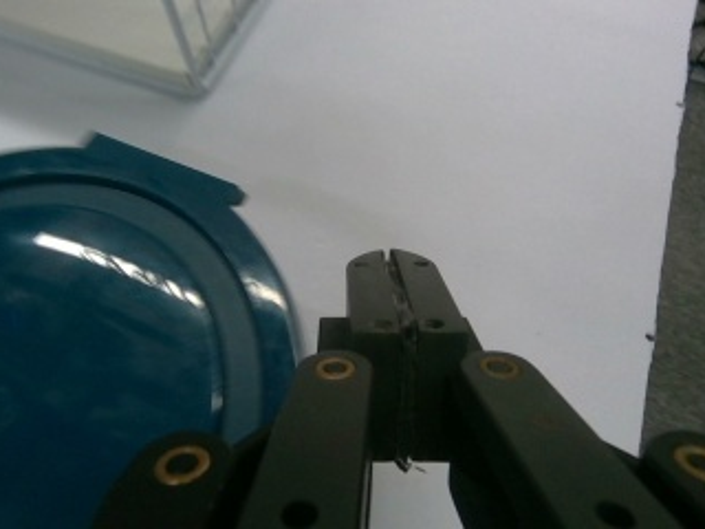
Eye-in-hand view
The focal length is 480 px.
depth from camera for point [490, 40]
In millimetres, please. 256 mm
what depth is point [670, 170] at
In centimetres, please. 22.8 cm
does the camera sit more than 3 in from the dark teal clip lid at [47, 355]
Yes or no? yes
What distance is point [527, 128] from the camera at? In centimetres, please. 23.5 cm
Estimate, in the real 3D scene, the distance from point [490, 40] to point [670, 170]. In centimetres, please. 11.2 cm
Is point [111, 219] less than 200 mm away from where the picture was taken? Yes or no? yes
